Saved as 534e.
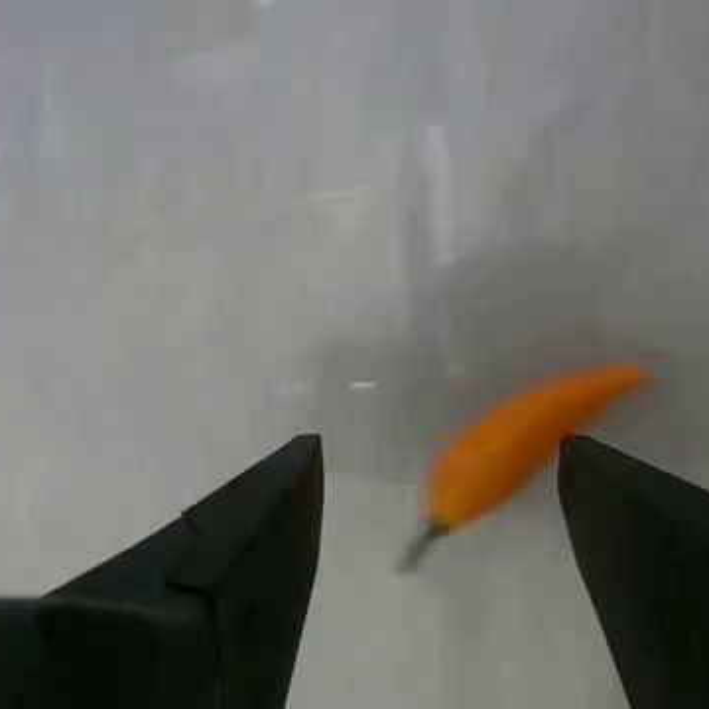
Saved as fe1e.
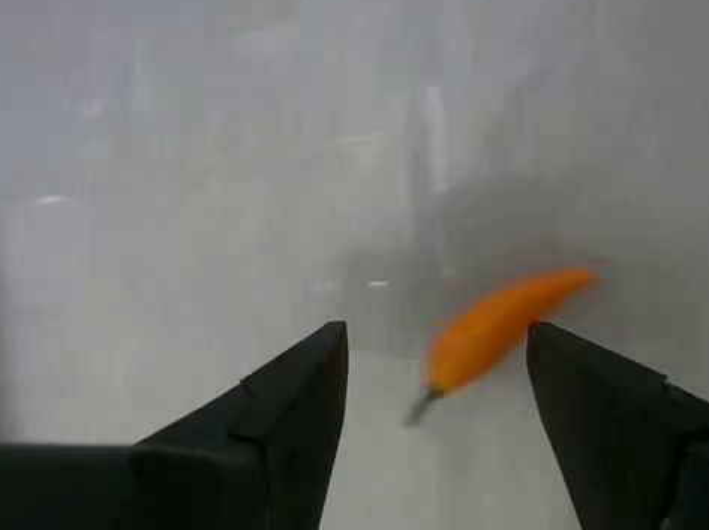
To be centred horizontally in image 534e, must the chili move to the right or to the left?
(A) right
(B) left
B
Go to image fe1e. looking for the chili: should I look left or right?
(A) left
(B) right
B
